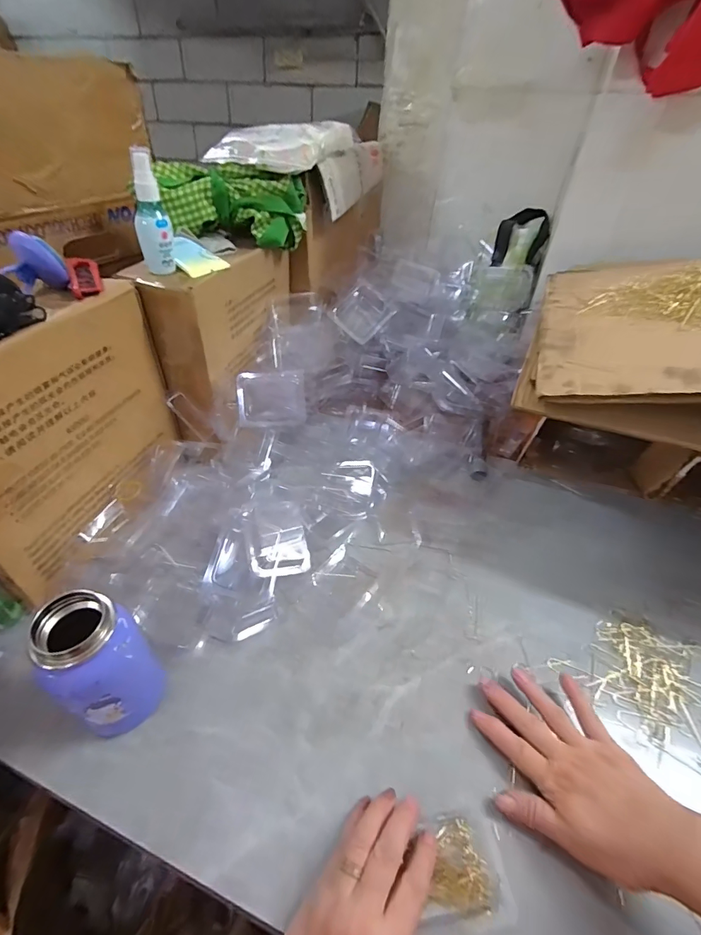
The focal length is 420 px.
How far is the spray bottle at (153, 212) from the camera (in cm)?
46.4
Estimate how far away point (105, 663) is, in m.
0.32
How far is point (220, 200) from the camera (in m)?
0.54
